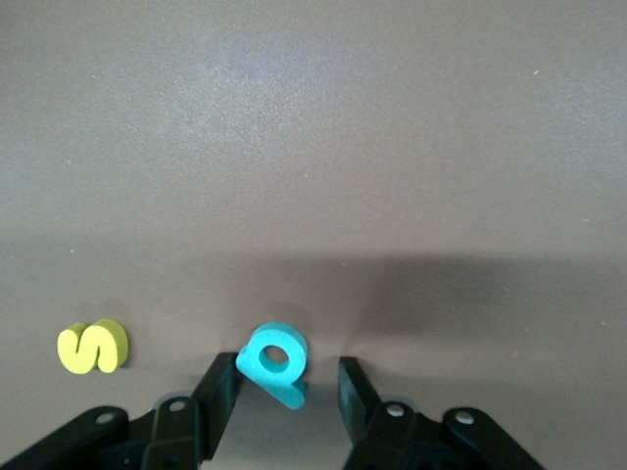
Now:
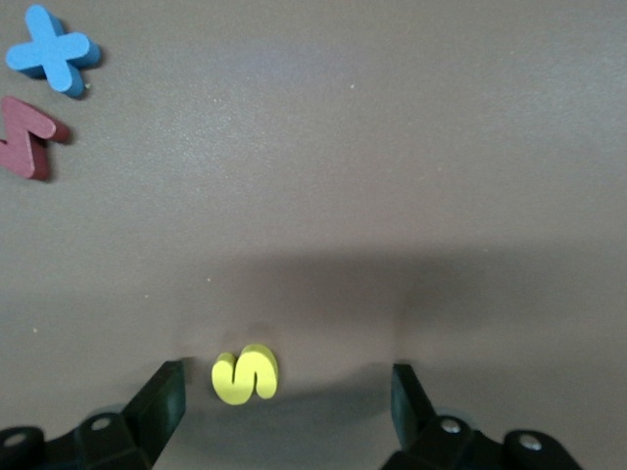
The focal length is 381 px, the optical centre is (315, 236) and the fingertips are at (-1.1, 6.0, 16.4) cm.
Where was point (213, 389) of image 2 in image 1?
[58, 356]
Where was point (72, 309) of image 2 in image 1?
out of view
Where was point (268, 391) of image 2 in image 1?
[109, 366]
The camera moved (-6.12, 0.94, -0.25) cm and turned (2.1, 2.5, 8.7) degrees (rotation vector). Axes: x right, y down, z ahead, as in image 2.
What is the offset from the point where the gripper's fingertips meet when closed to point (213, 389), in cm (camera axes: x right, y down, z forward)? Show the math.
In image 1: (58, 356)
Lens distortion: small
Corrected for the turn = (58, 356) rotated by (-2.1, -2.5, -8.7) degrees = (53, 416)
Parallax in x = 53 - 213 = -160 px
Pixels from centre = 53 - 315 = -262 px
Depth = (focal length × move right - pixels from centre × move ahead) / parallax = (381 × (-6.12) - (-262) × (-0.25)) / (-160) = (-2331.72 - 65.5) / (-160) = -2397.22 / (-160) = 15.0 cm
Right of the camera = (x - centre x) × depth / focal length = (213 - 315) × 15.0 / 381 = -4.0 cm
Down from the camera = (y - centre y) × depth / focal length = (389 - 236) × 15.0 / 381 = 6.0 cm
From the fingertips = (right, down, depth) - fingertips = (-4.0, 6.0, 15.0) - (-1.1, 6.0, 16.4) = (-2.9, 0.0, -1.4) cm
Between the fingers? maybe
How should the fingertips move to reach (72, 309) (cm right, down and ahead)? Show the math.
In image 1: out of view, so can't triangulate
Depth ≈ 15.2 cm
Right of the camera = (x - centre x) × depth / focal length = (72 - 315) × 15.2 / 381 = -9.7 cm
Down from the camera = (y - centre y) × depth / focal length = (309 - 236) × 15.2 / 381 = 2.9 cm
From the fingertips = (right, down, depth) - fingertips = (-9.7, 2.9, 15.2) - (-1.1, 6.0, 16.4) = (-8.6, -3.1, -1.2) cm
Between the fingers? no
